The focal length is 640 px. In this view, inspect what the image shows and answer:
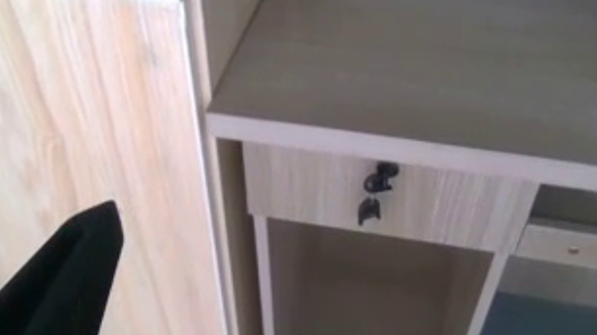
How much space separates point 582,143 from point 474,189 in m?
0.099

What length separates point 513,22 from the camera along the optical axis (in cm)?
70.1

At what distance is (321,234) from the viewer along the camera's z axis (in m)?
1.127

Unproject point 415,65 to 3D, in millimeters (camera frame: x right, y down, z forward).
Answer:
(114, -97, 643)

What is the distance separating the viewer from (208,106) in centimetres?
59.1

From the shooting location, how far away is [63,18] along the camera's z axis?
1.789ft

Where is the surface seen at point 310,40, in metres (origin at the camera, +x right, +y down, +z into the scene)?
(0.011, -0.126, 0.670)

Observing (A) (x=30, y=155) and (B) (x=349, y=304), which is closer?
(A) (x=30, y=155)

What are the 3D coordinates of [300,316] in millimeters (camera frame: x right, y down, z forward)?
(2, 240, 1016)

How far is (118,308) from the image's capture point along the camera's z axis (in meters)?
0.806

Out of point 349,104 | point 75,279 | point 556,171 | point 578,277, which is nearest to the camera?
point 75,279

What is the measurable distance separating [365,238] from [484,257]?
0.435 metres

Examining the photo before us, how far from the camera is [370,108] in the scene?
59.5 centimetres

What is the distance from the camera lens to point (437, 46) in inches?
26.33

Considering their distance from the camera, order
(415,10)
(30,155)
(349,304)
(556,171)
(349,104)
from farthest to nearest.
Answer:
(349,304)
(415,10)
(30,155)
(349,104)
(556,171)

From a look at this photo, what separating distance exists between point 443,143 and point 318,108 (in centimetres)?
11.6

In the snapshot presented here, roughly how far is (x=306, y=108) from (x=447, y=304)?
0.533 m

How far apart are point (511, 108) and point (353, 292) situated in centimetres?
54.2

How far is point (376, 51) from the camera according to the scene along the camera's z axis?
2.160ft

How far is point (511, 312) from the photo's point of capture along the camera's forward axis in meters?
1.168

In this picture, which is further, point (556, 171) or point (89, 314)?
point (556, 171)

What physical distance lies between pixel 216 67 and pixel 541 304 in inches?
33.72

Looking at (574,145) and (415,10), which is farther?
(415,10)
